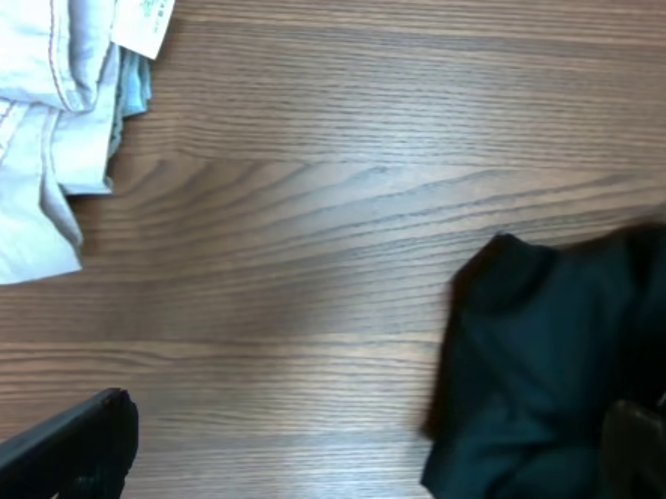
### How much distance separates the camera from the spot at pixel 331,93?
Somewhere near 33.2 centimeters.

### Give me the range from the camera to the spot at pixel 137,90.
Approximately 29.9 centimeters.

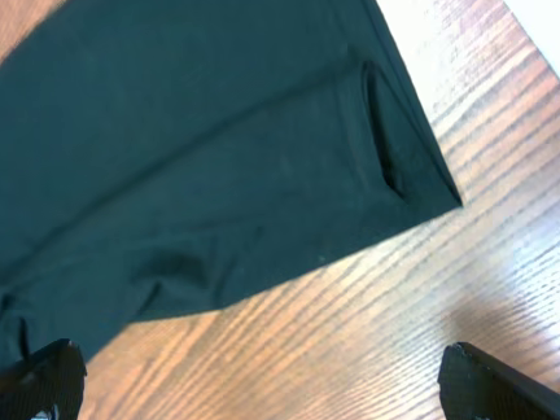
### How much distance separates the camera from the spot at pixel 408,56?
Somewhere near 26.4 centimeters.

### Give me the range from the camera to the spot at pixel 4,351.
Approximately 47.4 centimeters.

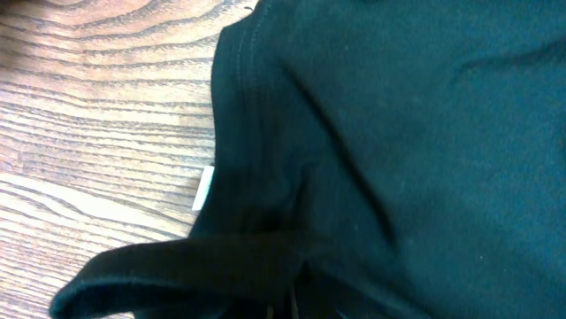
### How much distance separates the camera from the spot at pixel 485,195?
Somewhere near 14.6 centimeters.

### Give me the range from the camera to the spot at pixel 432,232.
Approximately 14.8 centimeters.

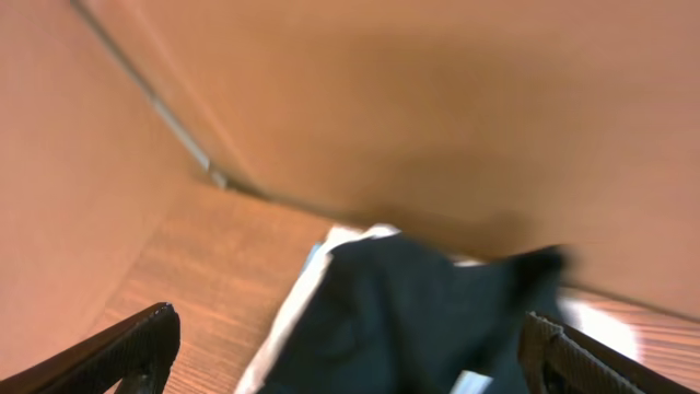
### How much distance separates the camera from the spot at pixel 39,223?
Somewhere near 34.6 centimeters.

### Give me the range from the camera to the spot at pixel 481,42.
Approximately 17.8 centimeters.

